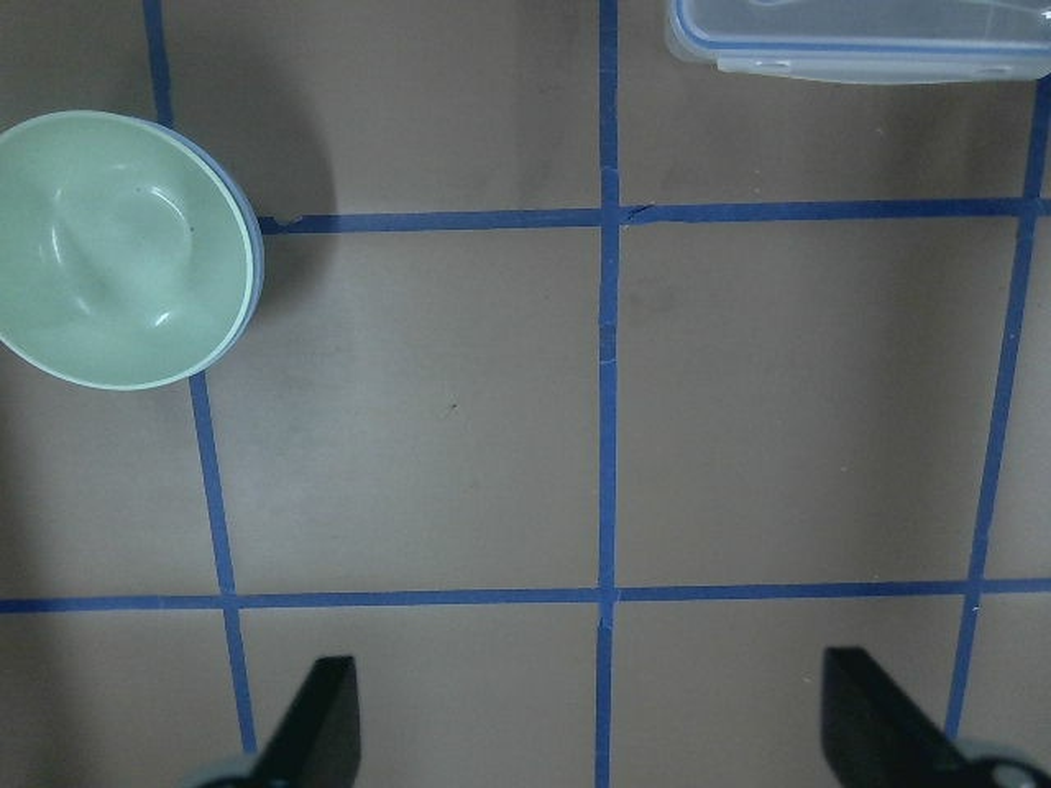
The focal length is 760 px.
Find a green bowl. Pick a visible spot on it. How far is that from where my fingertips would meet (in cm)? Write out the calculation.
Where the fingertips would meet: pixel (585, 668), depth ≈ 16.0 cm
Green bowl: pixel (133, 242), depth ≈ 43.2 cm
Ahead = object depth − fingertip depth = 43.2 − 16.0 = 27.2 cm
Right of the fingertips ≈ -23.5 cm
Down from the fingertips ≈ -14.4 cm
Total distance = √(ahead² + right² + down²) = √(27.2² + (-23.5)² + (-14.4)²) = 38.7 cm
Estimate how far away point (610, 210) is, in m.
0.431
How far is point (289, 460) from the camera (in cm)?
47.4
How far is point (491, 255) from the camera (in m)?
0.438
